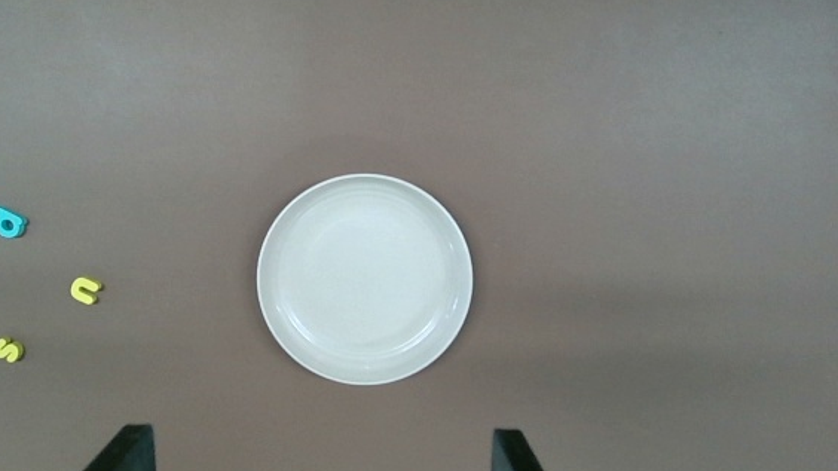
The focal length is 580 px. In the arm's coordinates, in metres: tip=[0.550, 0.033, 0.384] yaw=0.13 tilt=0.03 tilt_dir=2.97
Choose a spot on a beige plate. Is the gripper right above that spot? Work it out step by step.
Beige plate: at (364, 278)
Going straight down, the gripper lands at: (362, 252)
Error right in the picture ≈ 0.002 m
Error up in the picture ≈ -0.025 m
Picture right, in the arm's axes = (cos(yaw), sin(yaw)) = (cos(0.13), sin(0.13)) = (0.992, 0.130)
Picture up, in the arm's axes = (-sin(yaw), cos(yaw)) = (-0.130, 0.992)
Move = error right × picture right + error up × picture up = 0.002 × (0.992, 0.130) + (-0.025) × (-0.130, 0.992) = (0.005, -0.025) m
New position = tip + move = (0.550, 0.033) + (0.005, -0.025) = (0.555, 0.008) m
Distance to move = √(0.005² + (-0.025)²) = 0.025 m
Lined up (within 0.02 m)? 0.025 ≥ 0.02, so no
